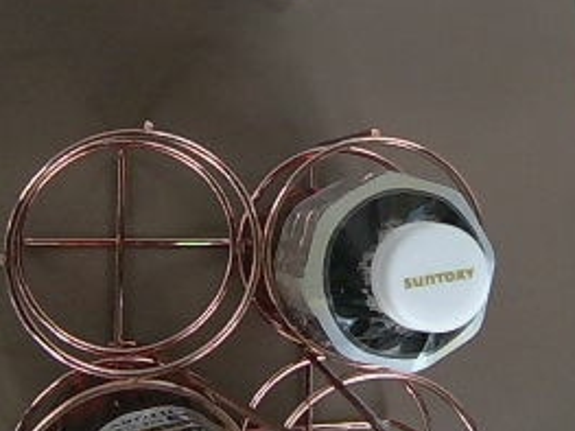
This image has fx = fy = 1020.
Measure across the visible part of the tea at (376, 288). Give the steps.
Actual size ≈ 5.8 cm
Endpoints: (359, 359), (405, 176)
Size in the image = √((405 - 359)² + (359 - 176)²) = 189 px
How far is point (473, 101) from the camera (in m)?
0.515
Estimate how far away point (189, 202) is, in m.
0.471
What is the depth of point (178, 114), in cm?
47.3
